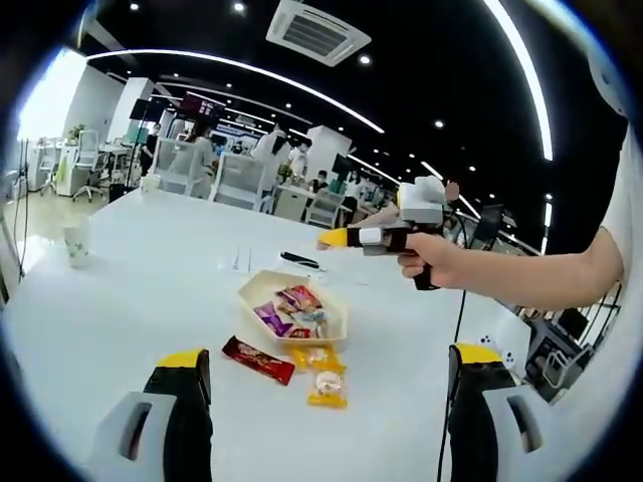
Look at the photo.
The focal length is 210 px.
Question: Point [310, 409] — depth?
(A) 21.2cm (B) 30.2cm (C) 14.9cm
Answer: (A)

Question: distance camera point [345, 182]
(A) 138.6cm (B) 233.7cm (C) 82.2cm (D) 393.9cm
Answer: (D)

Question: Is the distance from the camera to point [250, 265] smaller than the distance from the camera to point [224, 217]?
(A) No (B) Yes
Answer: (B)

Question: Which is closer to where the photo was taken from, point [230, 158] or point [464, 376]?
(A) point [464, 376] (B) point [230, 158]
Answer: (A)

Question: Give me the range from the camera to point [204, 334].
(A) 95.1cm (B) 25.3cm (C) 49.1cm
Answer: (B)

Question: Say how far point [250, 265] is from point [204, 334].
(A) 47.4cm (B) 26.0cm (C) 86.3cm (D) 14.3cm
Answer: (B)

Question: Between point [310, 409] and point [224, 217], what's the distance?
(A) 73.6cm (B) 176.2cm (C) 113.9cm (D) 47.6cm
Answer: (A)

